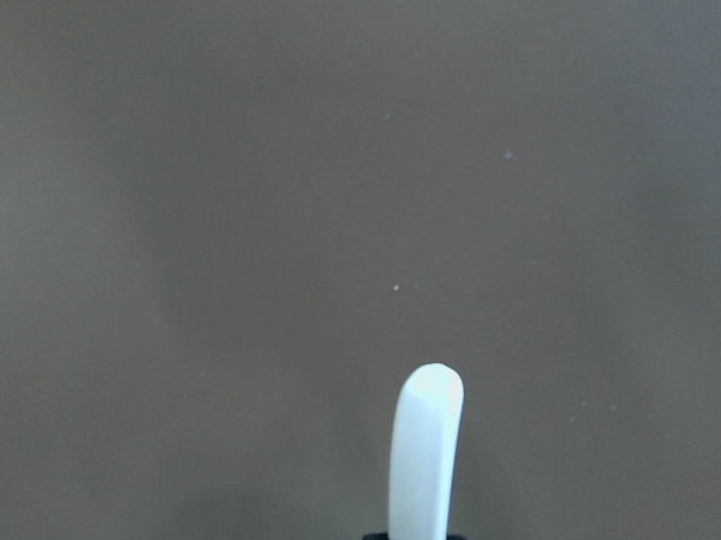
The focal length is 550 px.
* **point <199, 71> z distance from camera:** 28 cm
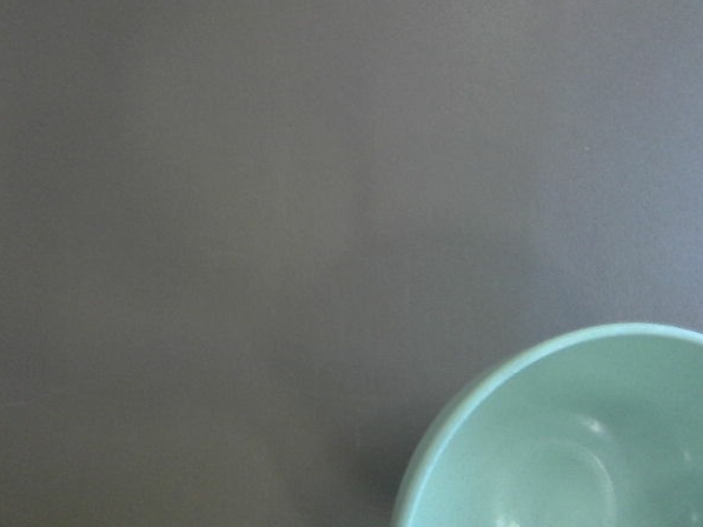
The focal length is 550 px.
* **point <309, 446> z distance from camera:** 21 cm
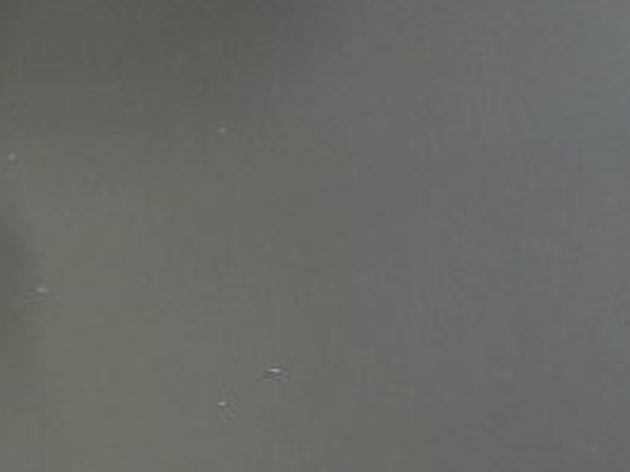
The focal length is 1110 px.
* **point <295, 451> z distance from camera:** 40 cm
